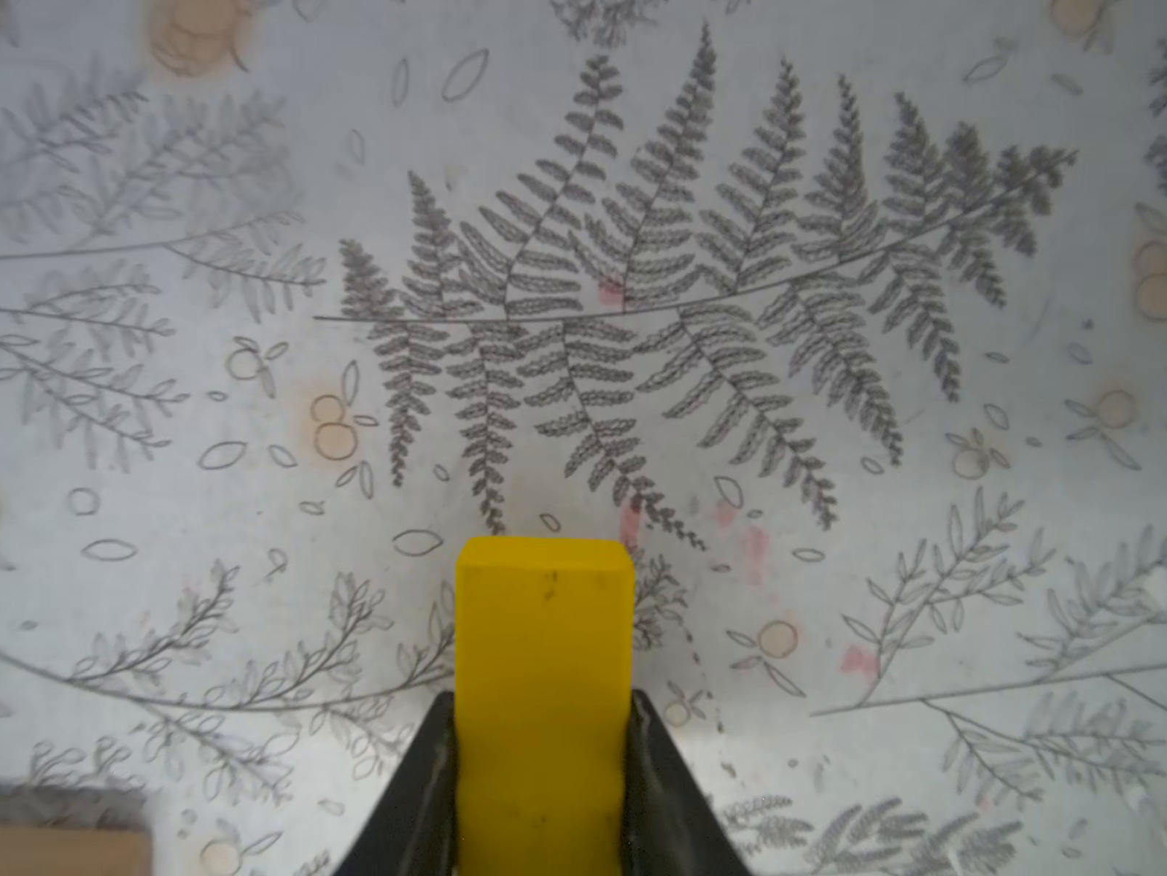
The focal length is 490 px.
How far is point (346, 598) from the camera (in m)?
0.108
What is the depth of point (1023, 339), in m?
0.107
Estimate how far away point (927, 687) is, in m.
0.112
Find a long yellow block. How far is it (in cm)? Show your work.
Pixel: (544, 594)
Opposite edges: (454, 706), (629, 708)
Apparent size = √((629 - 454)² + (708 - 706)²) = 175 px
Physical size ≈ 2.9 cm
Distance = focal length · physical size / apparent size = 490 · 2.9 / 175 = 8.1 cm
